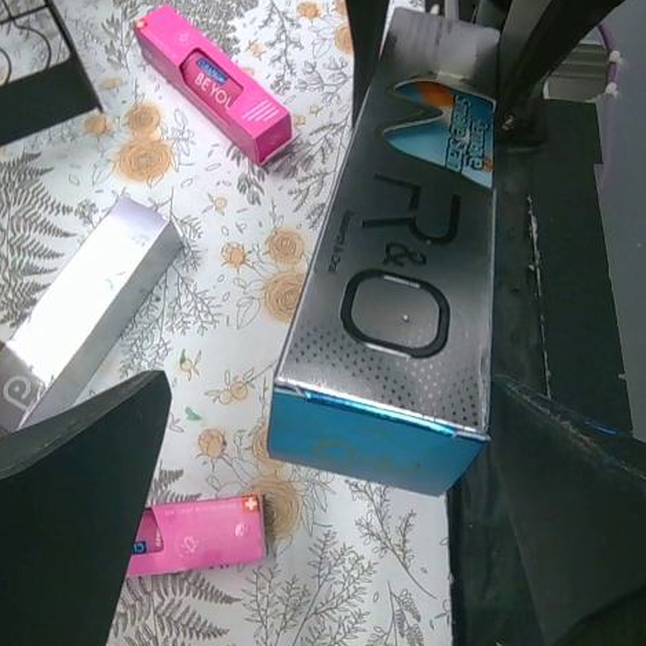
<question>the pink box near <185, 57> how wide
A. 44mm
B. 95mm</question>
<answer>A</answer>
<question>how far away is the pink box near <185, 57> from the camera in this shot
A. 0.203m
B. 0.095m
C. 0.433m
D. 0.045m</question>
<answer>C</answer>
